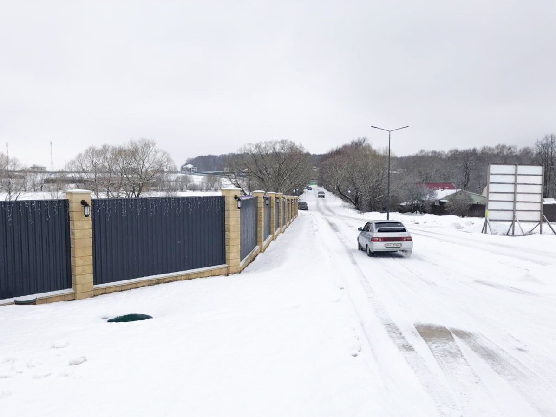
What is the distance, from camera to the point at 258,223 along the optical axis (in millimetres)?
16812

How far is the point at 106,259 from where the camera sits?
29.5 feet

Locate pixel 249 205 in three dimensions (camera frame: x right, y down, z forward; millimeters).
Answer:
(-1181, -127, 15046)

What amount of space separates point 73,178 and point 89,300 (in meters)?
57.9

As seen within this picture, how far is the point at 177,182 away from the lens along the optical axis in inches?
3110

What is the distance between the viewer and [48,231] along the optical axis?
8066 mm

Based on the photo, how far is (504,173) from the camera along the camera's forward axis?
23.7 m

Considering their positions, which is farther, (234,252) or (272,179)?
(272,179)

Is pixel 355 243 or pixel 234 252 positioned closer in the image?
pixel 234 252

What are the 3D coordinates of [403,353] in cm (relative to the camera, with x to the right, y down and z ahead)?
(190, 220, 547)

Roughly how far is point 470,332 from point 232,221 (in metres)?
7.40

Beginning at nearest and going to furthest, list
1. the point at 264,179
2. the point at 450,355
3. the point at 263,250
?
the point at 450,355 < the point at 263,250 < the point at 264,179

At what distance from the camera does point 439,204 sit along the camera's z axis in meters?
56.3

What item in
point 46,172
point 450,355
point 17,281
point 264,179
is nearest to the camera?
point 450,355

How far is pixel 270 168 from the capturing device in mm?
58561

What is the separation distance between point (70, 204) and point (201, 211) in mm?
3705

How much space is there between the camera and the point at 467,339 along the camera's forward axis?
603cm

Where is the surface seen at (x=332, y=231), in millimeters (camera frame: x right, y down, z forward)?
(4063, 1683, 27066)

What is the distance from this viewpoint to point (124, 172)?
5770 centimetres

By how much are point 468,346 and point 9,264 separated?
347 inches

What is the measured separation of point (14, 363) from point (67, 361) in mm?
589

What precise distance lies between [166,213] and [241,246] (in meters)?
3.54

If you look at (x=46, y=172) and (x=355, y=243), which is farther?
(x=46, y=172)
